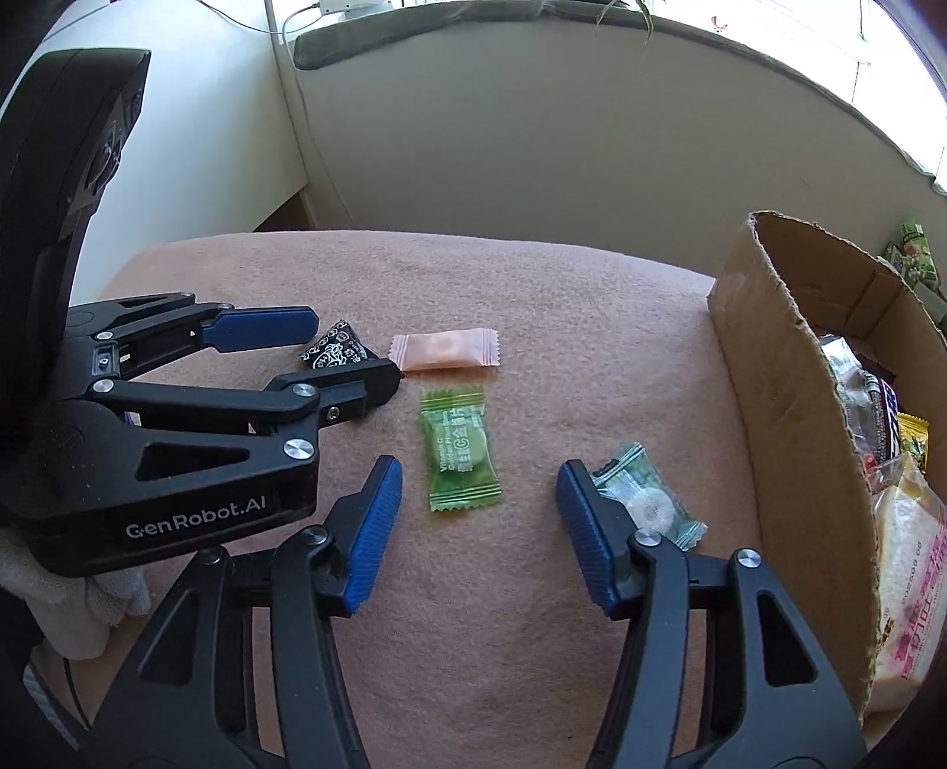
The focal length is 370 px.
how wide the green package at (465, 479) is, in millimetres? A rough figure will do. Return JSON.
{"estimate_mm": 22}
